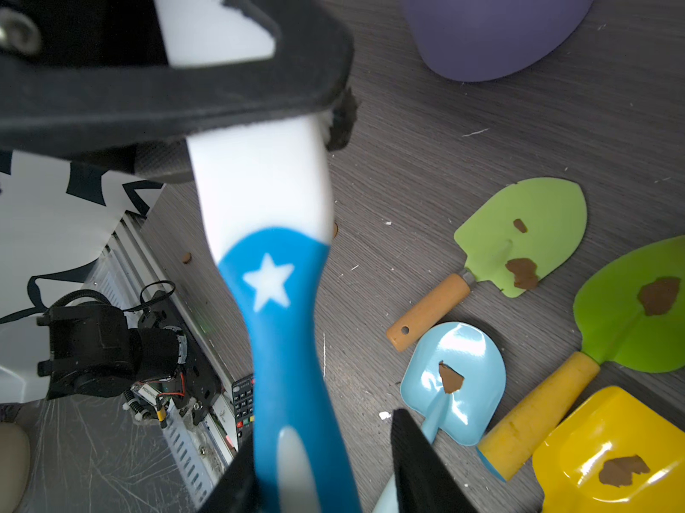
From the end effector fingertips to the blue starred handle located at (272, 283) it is 5.5 cm.
